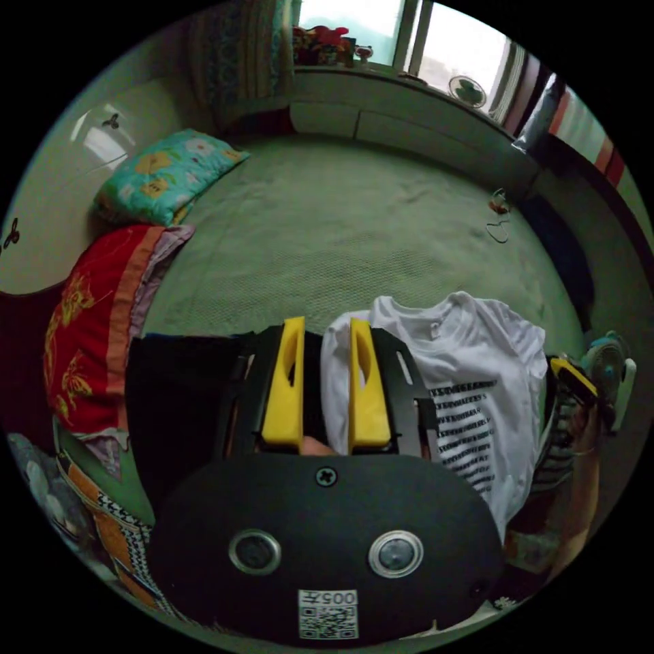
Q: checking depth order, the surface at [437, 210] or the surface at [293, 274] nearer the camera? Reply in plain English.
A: That would be the surface at [293, 274].
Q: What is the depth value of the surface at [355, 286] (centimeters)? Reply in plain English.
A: 37.3 cm, roughly.
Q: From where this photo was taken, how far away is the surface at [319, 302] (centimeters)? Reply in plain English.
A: Approximately 35.4 cm.
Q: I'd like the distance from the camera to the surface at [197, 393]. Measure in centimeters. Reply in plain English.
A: It's roughly 18.9 cm from the lens.
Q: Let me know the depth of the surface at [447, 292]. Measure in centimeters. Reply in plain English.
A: Close to 39.5 cm.
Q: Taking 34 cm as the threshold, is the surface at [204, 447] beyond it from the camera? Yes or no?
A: No.
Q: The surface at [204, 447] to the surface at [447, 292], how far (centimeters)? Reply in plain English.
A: Roughly 53.3 cm in a straight line.
